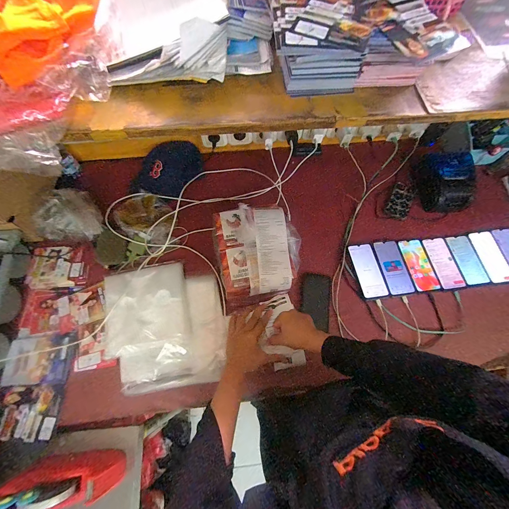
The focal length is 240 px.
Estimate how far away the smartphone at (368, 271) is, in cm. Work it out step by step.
Opposite edges: (358, 245), (377, 298)
True size across the line of sight ≈ 16.4 cm
Size in pixels = √((377 - 358)² + (298 - 245)²) = 56 px
Depth = focal length × true size / size in pixels = 240 × 16.4 / 56 = 70.3 cm
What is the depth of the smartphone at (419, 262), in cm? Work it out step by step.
Opposite edges: (407, 240), (430, 291)
True size across the line of sight ≈ 16.4 cm
Size in pixels = √((430 - 407)² + (291 - 240)²) = 56 px
Depth = focal length × true size / size in pixels = 240 × 16.4 / 56 = 70.3 cm
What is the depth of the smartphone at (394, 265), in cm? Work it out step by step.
Opposite edges: (383, 242), (404, 295)
True size across the line of sight ≈ 16.6 cm
Size in pixels = √((404 - 383)² + (295 - 242)²) = 57 px
Depth = focal length × true size / size in pixels = 240 × 16.6 / 57 = 69.9 cm
